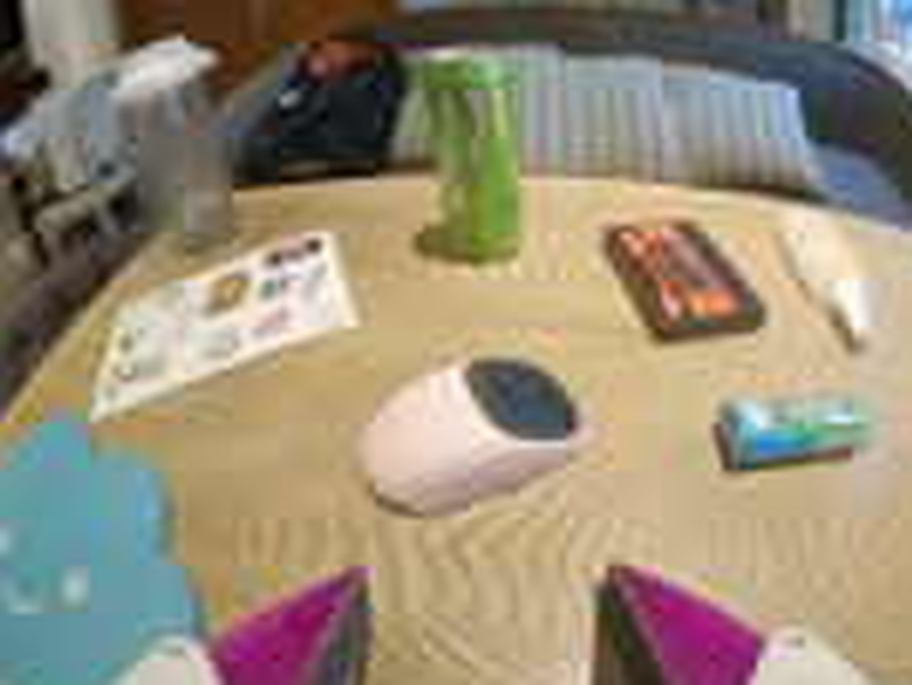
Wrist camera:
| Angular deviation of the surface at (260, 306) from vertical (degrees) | 89° |
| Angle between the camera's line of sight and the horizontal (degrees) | 41° |
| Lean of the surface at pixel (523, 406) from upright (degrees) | 66° |
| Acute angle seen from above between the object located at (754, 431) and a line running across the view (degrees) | 5° |
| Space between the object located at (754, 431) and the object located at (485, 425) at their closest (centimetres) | 7 cm |
